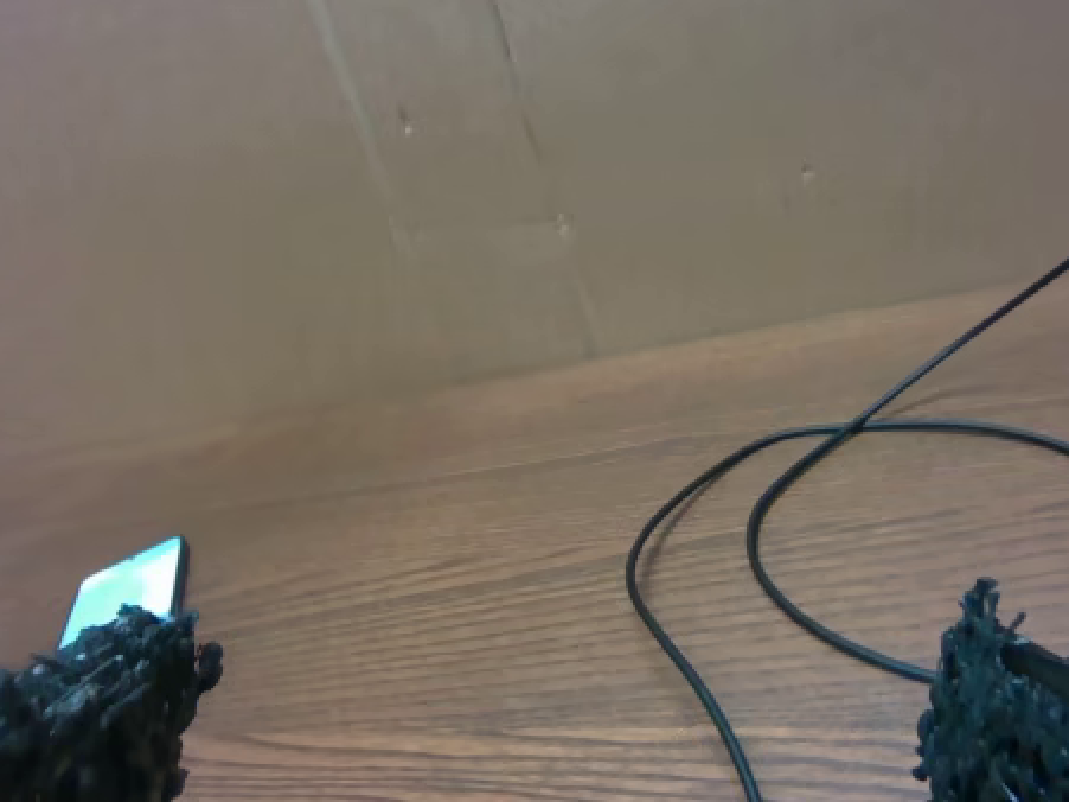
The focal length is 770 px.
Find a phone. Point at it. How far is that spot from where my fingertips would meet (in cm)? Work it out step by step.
Where the fingertips would meet: at (569, 654), depth ≈ 9.5 cm
Phone: at (138, 580), depth ≈ 52.5 cm
Ahead = object depth - fingertip depth = 52.5 - 9.5 = 43.0 cm
Right of the fingertips ≈ -29.7 cm
Down from the fingertips ≈ 10.8 cm
Distance = sqrt(ahead^2 + right^2 + down^2) = sqrt(43.0^2 + (-29.7)^2 + 10.8^2) = 53.4 cm
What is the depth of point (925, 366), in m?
0.480
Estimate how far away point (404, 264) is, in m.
0.670
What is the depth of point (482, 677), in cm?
36.3
